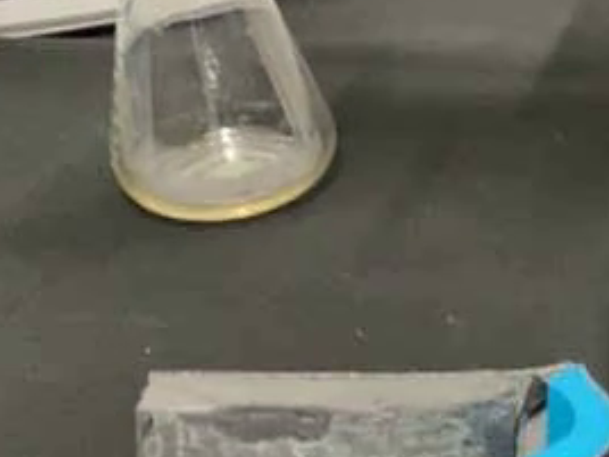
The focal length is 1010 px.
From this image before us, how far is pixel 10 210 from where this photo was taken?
0.397 metres

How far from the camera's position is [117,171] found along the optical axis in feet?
1.249

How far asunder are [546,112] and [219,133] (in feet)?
0.448

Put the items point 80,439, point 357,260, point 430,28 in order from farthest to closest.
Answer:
1. point 430,28
2. point 357,260
3. point 80,439

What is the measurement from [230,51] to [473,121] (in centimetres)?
10.9

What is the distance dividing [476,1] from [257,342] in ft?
1.018

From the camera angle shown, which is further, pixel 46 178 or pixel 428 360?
pixel 46 178

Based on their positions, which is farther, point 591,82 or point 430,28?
point 430,28

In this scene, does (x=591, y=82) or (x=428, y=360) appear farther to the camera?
(x=591, y=82)

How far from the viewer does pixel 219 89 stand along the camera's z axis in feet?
1.153

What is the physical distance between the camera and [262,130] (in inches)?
14.09

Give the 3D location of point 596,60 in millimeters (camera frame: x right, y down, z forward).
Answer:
(130, -75, 445)

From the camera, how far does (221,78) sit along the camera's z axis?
35.1 cm

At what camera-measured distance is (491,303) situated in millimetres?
292

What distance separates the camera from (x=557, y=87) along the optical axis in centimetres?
42.4

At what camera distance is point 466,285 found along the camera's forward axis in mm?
302

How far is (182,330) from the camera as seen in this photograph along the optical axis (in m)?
0.307

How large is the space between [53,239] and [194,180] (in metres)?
0.055

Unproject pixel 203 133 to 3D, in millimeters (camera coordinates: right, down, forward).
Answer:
(-33, -32, 354)

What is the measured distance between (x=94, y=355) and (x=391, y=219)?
10.8 centimetres

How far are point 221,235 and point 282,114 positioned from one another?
4.7 cm

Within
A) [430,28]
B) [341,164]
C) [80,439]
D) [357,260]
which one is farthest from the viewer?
[430,28]

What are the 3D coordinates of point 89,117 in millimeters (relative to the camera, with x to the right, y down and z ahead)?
(-93, -48, 470)
